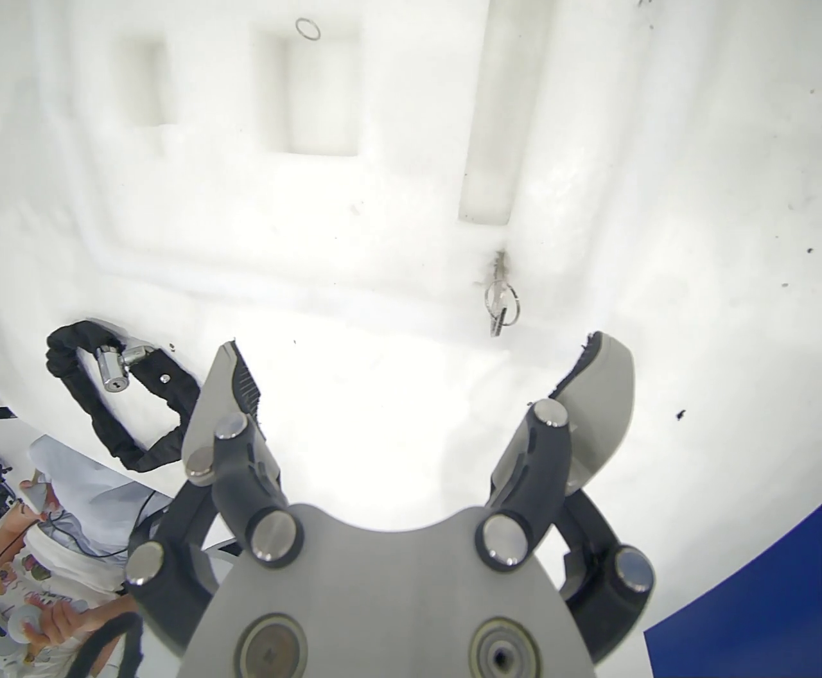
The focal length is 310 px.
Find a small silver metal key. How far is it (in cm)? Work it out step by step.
Position in the image: (496, 302)
Edge pixels: (494, 260), (506, 326)
Apparent size = sqrt((506 - 494)^2 + (326 - 260)^2) = 67 px
Actual size: about 3.3 cm
Distance from the camera = focal length * actual size / apparent size = 310 * 3.3 / 67 = 15.3 cm
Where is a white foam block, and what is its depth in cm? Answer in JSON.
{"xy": [386, 226], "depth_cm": 14.5}
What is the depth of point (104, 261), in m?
0.19
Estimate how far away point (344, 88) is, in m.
0.13
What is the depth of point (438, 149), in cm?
12.7
